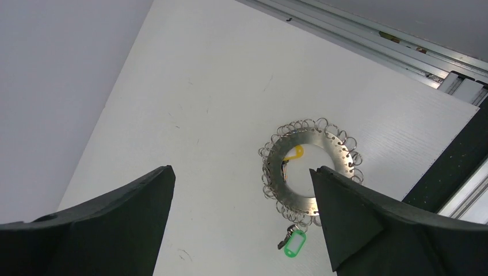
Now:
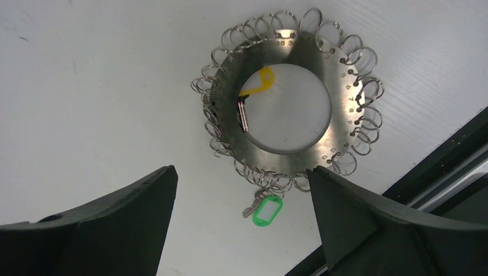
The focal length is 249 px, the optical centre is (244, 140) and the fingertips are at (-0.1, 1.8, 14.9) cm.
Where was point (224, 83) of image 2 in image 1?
[276, 152]
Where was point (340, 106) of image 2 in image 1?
[340, 168]
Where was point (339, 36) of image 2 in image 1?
[337, 131]
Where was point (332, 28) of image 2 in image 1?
[333, 127]
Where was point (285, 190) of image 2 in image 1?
[307, 226]
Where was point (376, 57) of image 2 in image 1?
[356, 142]
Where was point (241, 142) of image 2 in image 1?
[282, 188]
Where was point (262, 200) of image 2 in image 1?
[291, 233]
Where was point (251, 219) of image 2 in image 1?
[283, 250]
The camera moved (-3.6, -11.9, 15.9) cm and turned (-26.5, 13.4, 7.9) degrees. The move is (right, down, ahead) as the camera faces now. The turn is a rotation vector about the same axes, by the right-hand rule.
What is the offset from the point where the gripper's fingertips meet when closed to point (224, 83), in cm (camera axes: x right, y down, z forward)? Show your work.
Match in image 1: (276, 152)
Lens distortion: small
Corrected for the turn = (276, 152) rotated by (26.5, -13.4, -7.9) degrees = (210, 30)
Disparity in y = 30 - 83 = -53 px
Pixels from centre = 30 - 140 = -110 px
Depth = (focal length * move down - pixels from centre * move ahead) / disparity = (249 * (-11.9) - (-110) * 15.9) / (-53) = (-2963.1 - (-1749)) / (-53) = -1214.1 / (-53) = 22.9 cm
Right of the camera = (x - centre x) * depth / focal length = (224 - 244) * 22.9 / 249 = -1.8 cm
Down from the camera = (y - centre y) * depth / focal length = (83 - 140) * 22.9 / 249 = -5.2 cm
Offset = (right, down, depth) - fingertips = (-1.8, -5.2, 22.9) - (-0.1, 1.8, 14.9) = (-1.7, -7.0, 8.0) cm
Would the fingertips close on that exact spot? no
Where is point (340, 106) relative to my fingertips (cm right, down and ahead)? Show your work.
Match in image 1: (340, 168)
Lens distortion: small
Corrected for the turn = (340, 168) rotated by (26.5, -13.4, -7.9) degrees = (276, 41)
Disparity in y = 41 - 106 = -65 px
Pixels from centre = 41 - 140 = -99 px
Depth = (focal length * move down - pixels from centre * move ahead) / disparity = (249 * (-11.9) - (-99) * 15.9) / (-65) = (-2963.1 - (-1574.1)) / (-65) = -1389 / (-65) = 21.4 cm
Right of the camera = (x - centre x) * depth / focal length = (340 - 244) * 21.4 / 249 = 8.3 cm
Down from the camera = (y - centre y) * depth / focal length = (106 - 140) * 21.4 / 249 = -2.9 cm
Offset = (right, down, depth) - fingertips = (8.3, -2.9, 21.4) - (-0.1, 1.8, 14.9) = (8.4, -4.7, 6.5) cm
Would the fingertips close on that exact spot? no
